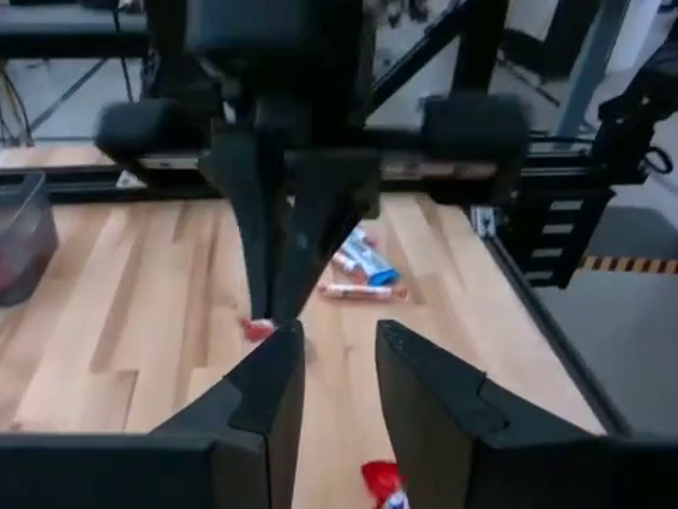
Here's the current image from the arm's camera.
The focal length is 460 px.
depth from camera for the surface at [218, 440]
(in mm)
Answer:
36 mm
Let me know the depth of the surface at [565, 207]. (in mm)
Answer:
674 mm
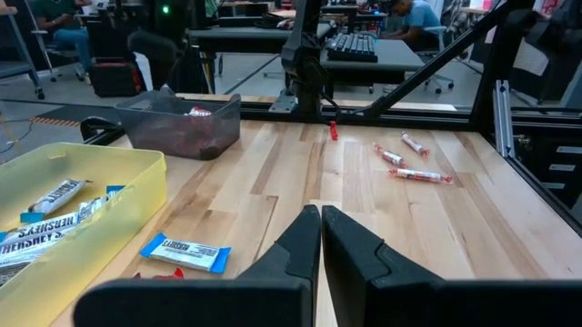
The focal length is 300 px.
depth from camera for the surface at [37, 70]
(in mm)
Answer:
3752 mm
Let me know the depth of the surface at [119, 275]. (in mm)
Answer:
293 mm
